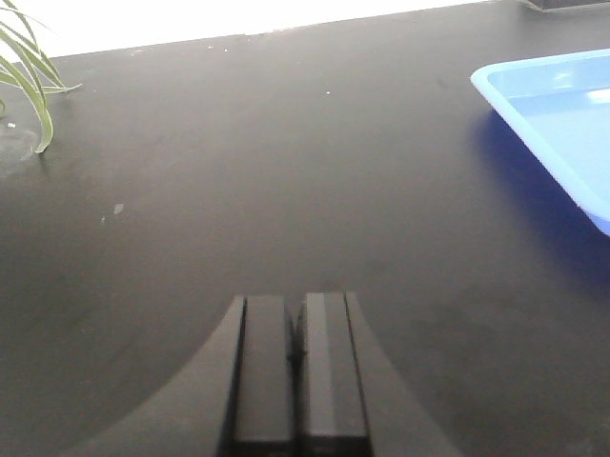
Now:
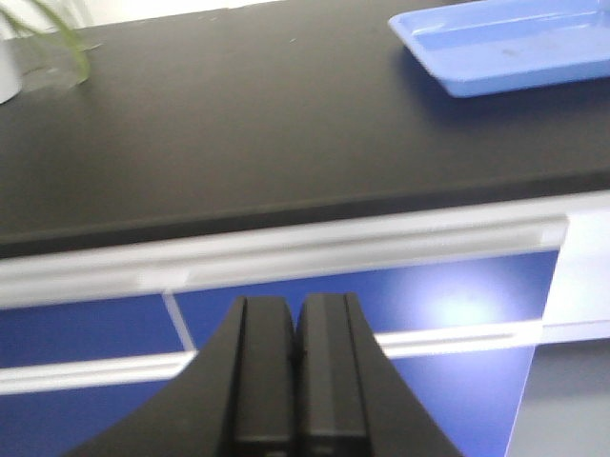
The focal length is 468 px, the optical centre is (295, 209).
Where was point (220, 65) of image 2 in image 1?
[229, 131]
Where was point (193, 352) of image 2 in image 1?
out of view
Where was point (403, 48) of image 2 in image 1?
[491, 114]
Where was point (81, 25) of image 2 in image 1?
[64, 53]
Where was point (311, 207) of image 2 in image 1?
out of view
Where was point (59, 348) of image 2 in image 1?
out of view
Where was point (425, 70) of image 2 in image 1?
[538, 167]
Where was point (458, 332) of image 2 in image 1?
out of view
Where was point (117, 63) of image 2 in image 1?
[95, 118]
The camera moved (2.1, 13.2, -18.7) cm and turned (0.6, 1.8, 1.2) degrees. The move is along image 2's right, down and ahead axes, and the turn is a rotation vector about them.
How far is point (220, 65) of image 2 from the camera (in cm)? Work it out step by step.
Match in image 1: (229, 131)
Lens distortion: small
With the camera's turn undone = (229, 131) rotated by (-0.6, -1.8, -1.2) degrees = (212, 137)
Parallax in y = 137 - 65 = 72 px
Pixels from centre = 137 - 209 = -72 px
Depth = (focal length · move down - pixels from centre · move ahead) / parallax = (468 · 13.2 - (-72) · (-18.7)) / 72 = (6177.6 - 1346.4) / 72 = 4831.2 / 72 = 67.1 cm
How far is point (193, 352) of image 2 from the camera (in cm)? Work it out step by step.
Match in image 1: out of view, so can't triangulate
Depth ≈ 52.6 cm
